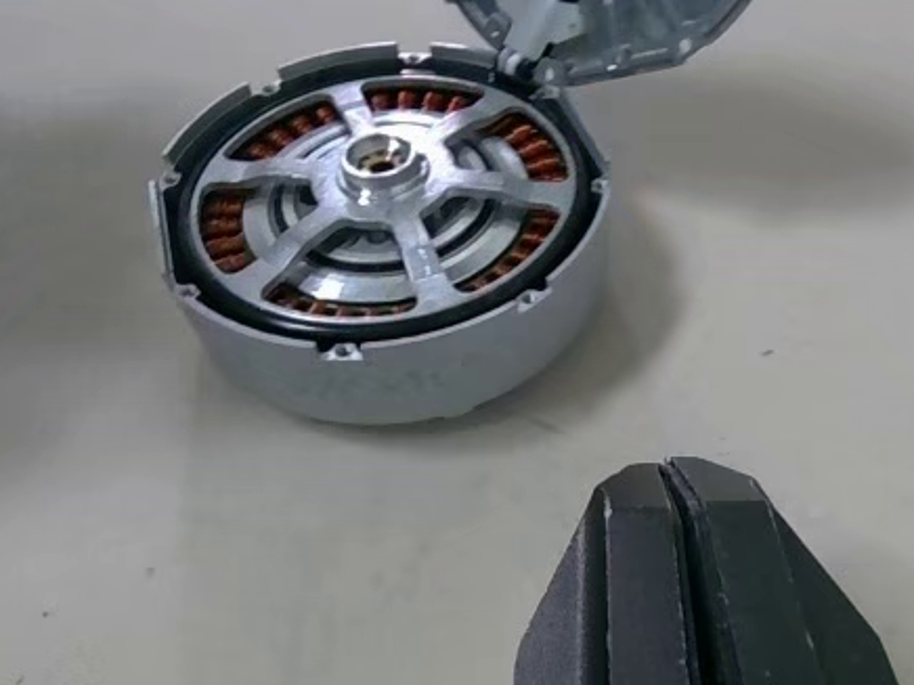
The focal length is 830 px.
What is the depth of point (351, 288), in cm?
14.3
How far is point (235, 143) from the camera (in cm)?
16.0
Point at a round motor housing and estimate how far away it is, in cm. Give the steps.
Position in the image: (380, 221)
Edge pixels: (166, 263), (607, 205)
Apparent span = √((607 − 166)² + (263 − 205)²) = 445 px
True span ≈ 8.0 cm
Depth = focal length × true span ÷ apparent span = 830 × 8.0 ÷ 445 = 14.9 cm
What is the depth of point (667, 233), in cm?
17.5
